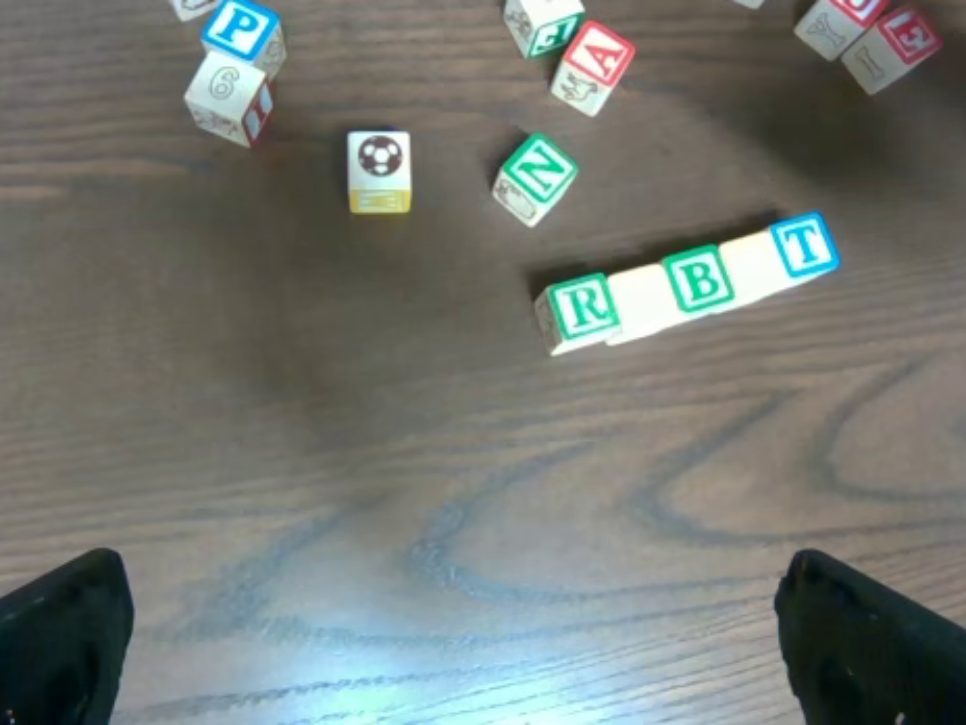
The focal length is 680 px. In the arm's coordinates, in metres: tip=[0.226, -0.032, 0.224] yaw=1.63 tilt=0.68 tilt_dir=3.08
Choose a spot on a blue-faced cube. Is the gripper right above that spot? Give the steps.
Blue-faced cube: pixel (242, 34)
Where the gripper would land: (396, 529)
Gap right in the picture: about -0.084 m
Gap up in the picture: about 0.234 m
Picture right, in the arm's axes = (cos(yaw), sin(yaw)) = (cos(1.63), sin(1.63)) = (-0.059, 0.998)
Picture up, in the arm's axes = (-sin(yaw), cos(yaw)) = (-0.998, -0.059)
Move = gap right * picture right + gap up * picture up = -0.084 * (-0.059, 0.998) + 0.234 * (-0.998, -0.059) = (-0.229, -0.098) m
Goal = tip + move = (0.226, -0.032) + (-0.229, -0.098) = (-0.003, -0.130) m
Distance to move = sqrt((-0.229)^2 + (-0.098)^2) = 0.249 m
Lined up (within 0.02 m)? 0.249 >= 0.02, so no
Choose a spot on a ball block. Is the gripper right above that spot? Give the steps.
Ball block: pixel (227, 96)
Where the gripper would land: (396, 529)
Gap right in the picture: about -0.088 m
Gap up in the picture: about 0.201 m
Picture right, in the arm's axes = (cos(yaw), sin(yaw)) = (cos(1.63), sin(1.63)) = (-0.059, 0.998)
Picture up, in the arm's axes = (-sin(yaw), cos(yaw)) = (-0.998, -0.059)
Move = gap right * picture right + gap up * picture up = -0.088 * (-0.059, 0.998) + 0.201 * (-0.998, -0.059) = (-0.195, -0.100) m
Goal = tip + move = (0.226, -0.032) + (-0.195, -0.100) = (0.031, -0.132) m
Distance to move = sqrt((-0.195)^2 + (-0.100)^2) = 0.219 m
Lined up (within 0.02 m)? 0.219 >= 0.02, so no
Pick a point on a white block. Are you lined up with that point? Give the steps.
White block: pixel (898, 44)
Where the gripper would land: (396, 529)
Gap right in the picture: about 0.265 m
Gap up in the picture: about 0.260 m
Picture right, in the arm's axes = (cos(yaw), sin(yaw)) = (cos(1.63), sin(1.63)) = (-0.059, 0.998)
Picture up, in the arm's axes = (-sin(yaw), cos(yaw)) = (-0.998, -0.059)
Move = gap right * picture right + gap up * picture up = 0.265 * (-0.059, 0.998) + 0.260 * (-0.998, -0.059) = (-0.275, 0.249) m
Goal = tip + move = (0.226, -0.032) + (-0.275, 0.249) = (-0.049, 0.217) m
Distance to move = sqrt((-0.275)^2 + 0.249^2) = 0.371 m
Lined up (within 0.02 m)? 0.371 >= 0.02, so no
